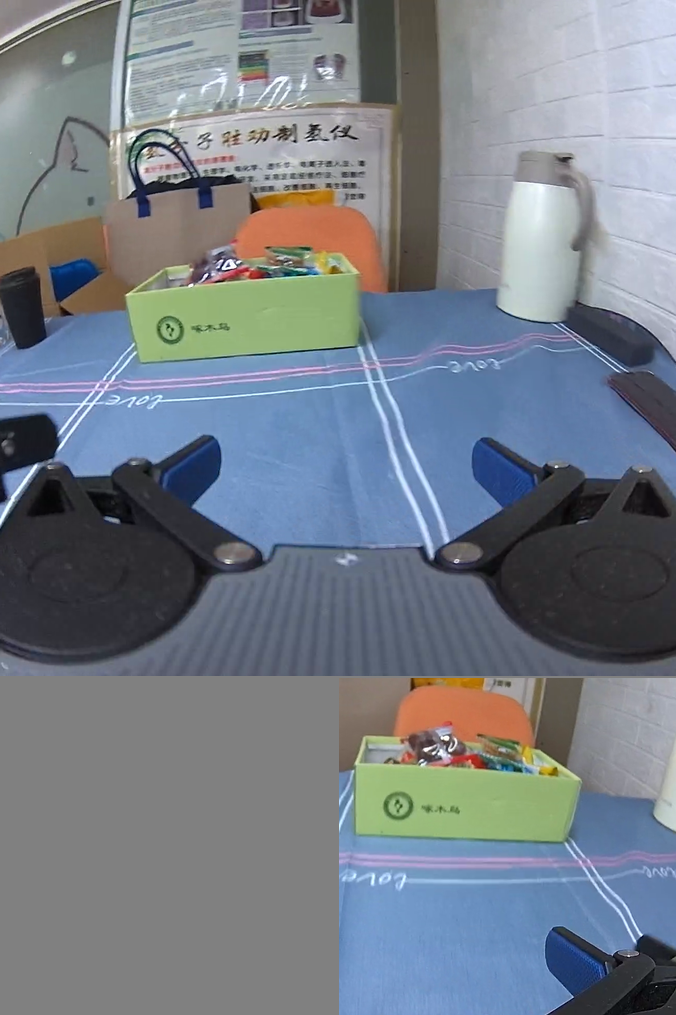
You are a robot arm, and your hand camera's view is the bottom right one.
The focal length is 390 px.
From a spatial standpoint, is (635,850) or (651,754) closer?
(635,850)

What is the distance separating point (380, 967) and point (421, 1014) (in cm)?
5.3

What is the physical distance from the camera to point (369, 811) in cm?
43.0

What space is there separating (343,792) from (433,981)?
0.38 metres

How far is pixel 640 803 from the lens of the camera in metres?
0.78

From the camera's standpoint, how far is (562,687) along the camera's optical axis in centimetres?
126.7

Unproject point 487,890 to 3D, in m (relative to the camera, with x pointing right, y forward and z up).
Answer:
(-0.020, 0.394, -0.044)

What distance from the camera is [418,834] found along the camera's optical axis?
46.1cm

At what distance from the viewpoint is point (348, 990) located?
0.785 feet

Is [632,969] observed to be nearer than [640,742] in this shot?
Yes

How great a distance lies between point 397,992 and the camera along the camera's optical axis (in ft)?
0.82

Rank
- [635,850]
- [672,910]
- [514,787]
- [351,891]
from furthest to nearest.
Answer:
[635,850]
[514,787]
[672,910]
[351,891]

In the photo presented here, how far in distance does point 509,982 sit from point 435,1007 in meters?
0.06

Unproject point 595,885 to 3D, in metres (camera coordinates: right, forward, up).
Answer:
(0.105, 0.444, -0.045)

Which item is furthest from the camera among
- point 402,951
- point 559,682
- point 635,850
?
point 559,682

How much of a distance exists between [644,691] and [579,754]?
40.9cm

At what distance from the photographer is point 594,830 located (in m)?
0.59

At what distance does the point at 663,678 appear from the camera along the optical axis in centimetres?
85.0

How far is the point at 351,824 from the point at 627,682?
89.9 cm

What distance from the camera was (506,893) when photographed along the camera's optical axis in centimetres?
39.3

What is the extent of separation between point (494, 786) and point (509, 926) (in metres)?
0.19

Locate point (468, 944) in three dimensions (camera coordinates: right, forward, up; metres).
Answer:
(-0.031, 0.314, -0.081)

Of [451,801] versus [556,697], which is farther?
[556,697]
